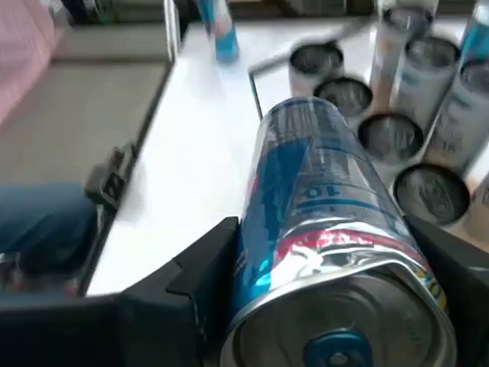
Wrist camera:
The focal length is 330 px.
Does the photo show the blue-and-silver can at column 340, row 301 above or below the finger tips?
Below
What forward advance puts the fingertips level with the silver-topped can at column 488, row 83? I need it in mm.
214 mm
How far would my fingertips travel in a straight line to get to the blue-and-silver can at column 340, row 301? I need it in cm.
4.1 cm
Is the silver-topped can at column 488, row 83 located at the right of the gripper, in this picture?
Yes
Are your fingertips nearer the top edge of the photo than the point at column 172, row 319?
Yes
